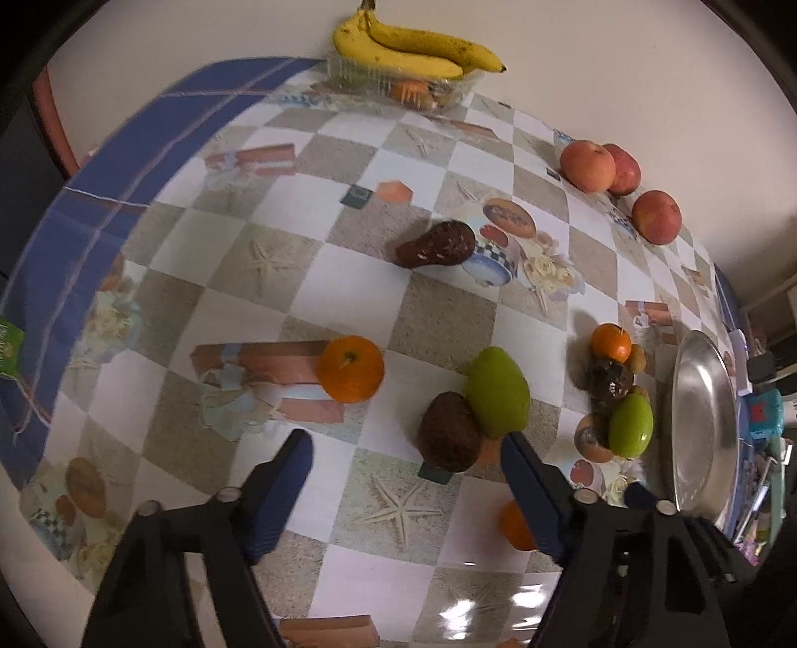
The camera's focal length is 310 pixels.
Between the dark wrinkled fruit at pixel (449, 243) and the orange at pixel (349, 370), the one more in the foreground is the orange.
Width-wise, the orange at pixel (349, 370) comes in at 3.4 centimetres.
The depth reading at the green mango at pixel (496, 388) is 15.7 centimetres.
